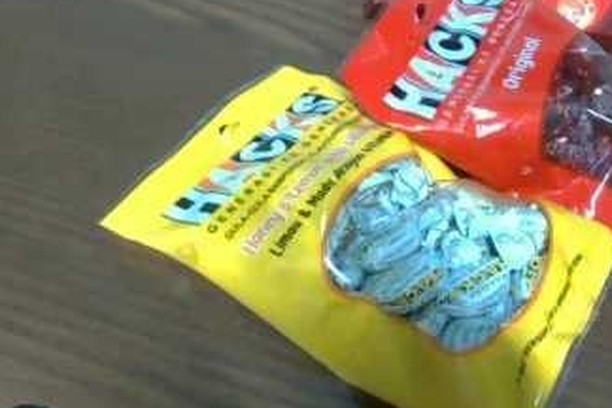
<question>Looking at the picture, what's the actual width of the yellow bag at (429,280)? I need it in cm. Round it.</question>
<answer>8</answer>
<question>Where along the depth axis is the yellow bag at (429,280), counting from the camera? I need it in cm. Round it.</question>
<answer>19</answer>
